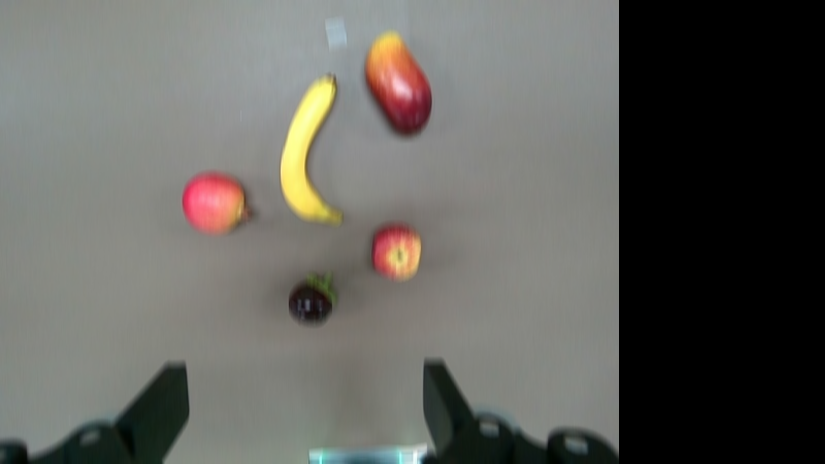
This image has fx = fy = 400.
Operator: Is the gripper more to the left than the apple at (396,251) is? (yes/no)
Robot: yes
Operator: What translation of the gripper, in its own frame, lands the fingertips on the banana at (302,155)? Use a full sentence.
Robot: From the current fingertip position, the banana at (302,155) is reached by moving 29 mm to the left, 115 mm up and 359 mm forward.
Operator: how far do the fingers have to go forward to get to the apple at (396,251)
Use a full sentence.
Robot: Measured along the approach axis, the fingertips are short of the apple at (396,251) by 347 mm.
